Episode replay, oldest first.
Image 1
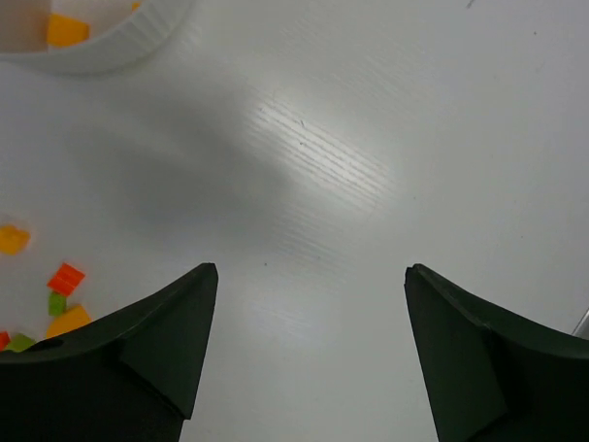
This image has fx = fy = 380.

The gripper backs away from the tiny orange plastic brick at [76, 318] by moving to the right.
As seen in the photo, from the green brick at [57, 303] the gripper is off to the right.
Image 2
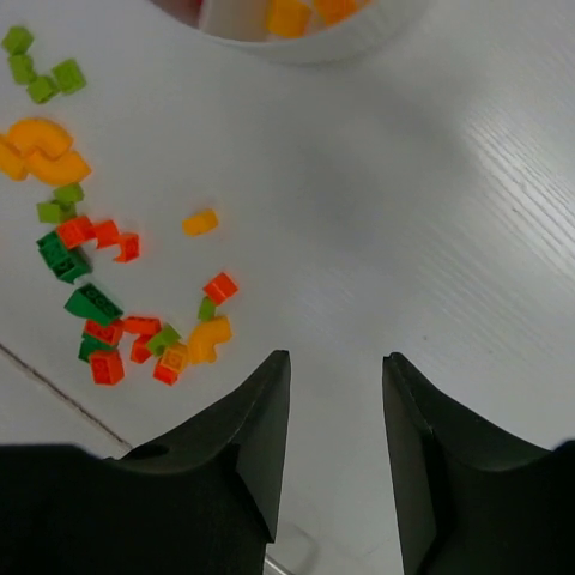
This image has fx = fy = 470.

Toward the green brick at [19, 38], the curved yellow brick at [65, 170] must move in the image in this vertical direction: up.
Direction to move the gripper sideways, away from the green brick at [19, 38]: right.
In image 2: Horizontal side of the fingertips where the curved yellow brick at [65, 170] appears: left
